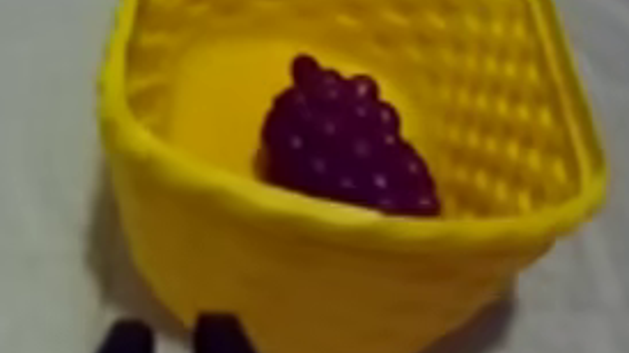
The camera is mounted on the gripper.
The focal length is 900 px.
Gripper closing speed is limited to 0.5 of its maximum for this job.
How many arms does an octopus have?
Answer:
Eight arms
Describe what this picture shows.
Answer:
A bunch of dark purple toy-like grapes sits inside a yellow woven-look basket on a pale surface, with dark gripper tips at the bottom edge.
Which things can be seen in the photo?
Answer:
A yellow basket, a bunch of purple grapes, a pale surface and two dark gripper tips are in view.
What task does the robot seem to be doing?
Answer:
Putting an item in, or taking it out of, a container
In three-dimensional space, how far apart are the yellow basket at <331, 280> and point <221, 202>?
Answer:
48 mm
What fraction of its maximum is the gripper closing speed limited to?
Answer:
It is limited to 0.5 of its maximum.
